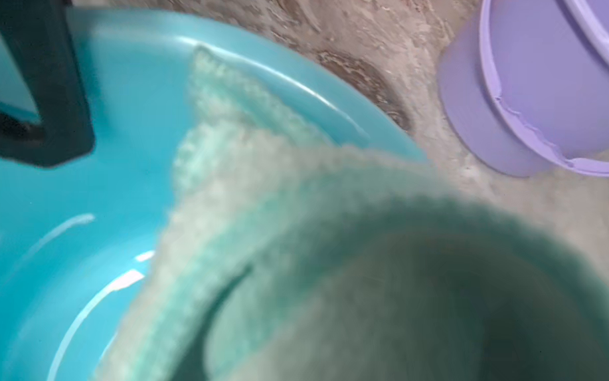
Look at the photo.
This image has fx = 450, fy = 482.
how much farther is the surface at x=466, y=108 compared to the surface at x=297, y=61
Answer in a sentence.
Along the viewing axis, the surface at x=466, y=108 lies beyond the surface at x=297, y=61 by 10.4 inches.
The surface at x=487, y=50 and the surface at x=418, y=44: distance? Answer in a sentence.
Measured in 3D, the distance from the surface at x=487, y=50 to the surface at x=418, y=44 is 5.0 inches.
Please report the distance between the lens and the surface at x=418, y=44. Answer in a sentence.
Seen from the camera, the surface at x=418, y=44 lies at a depth of 17.6 inches.
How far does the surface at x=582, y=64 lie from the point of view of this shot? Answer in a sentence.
From the viewpoint of this photo, the surface at x=582, y=64 is 10.7 inches away.
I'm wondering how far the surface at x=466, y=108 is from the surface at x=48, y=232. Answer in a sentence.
The surface at x=466, y=108 lies at a distance from the surface at x=48, y=232 of about 13.0 inches.
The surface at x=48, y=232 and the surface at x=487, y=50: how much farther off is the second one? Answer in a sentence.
Taking the surface at x=48, y=232 as the reference, the surface at x=487, y=50 is farther away by 6.1 inches.
